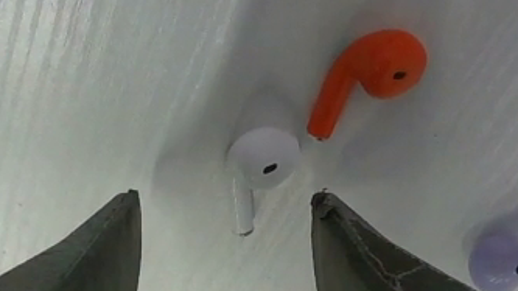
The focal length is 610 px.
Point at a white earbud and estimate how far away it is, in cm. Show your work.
Location: (262, 156)
Edges: (227, 152), (283, 179)
Span in the image = √((283 - 227)² + (179 - 152)²) = 62 px
Physical span ≈ 1.6 cm
Depth = focal length × physical span / span in the image = 610 × 1.6 / 62 = 15.7 cm
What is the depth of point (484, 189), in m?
0.152
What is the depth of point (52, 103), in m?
0.153
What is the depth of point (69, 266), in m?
0.095
